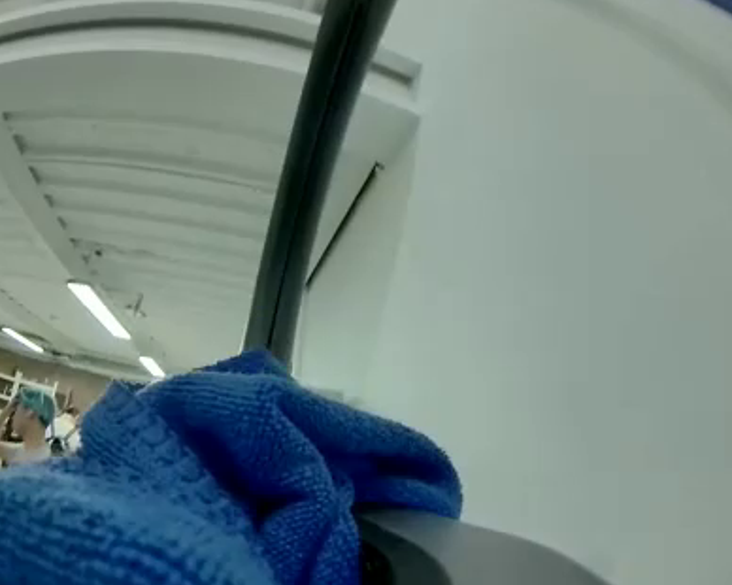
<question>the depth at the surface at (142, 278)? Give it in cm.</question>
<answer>209</answer>
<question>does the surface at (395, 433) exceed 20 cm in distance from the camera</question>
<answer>nope</answer>
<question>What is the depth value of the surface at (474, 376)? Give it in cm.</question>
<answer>51</answer>
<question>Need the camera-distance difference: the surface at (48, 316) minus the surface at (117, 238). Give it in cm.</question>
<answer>95</answer>
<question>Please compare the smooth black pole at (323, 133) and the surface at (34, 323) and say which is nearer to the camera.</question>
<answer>smooth black pole at (323, 133)</answer>
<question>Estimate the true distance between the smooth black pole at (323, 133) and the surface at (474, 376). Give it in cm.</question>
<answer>49</answer>
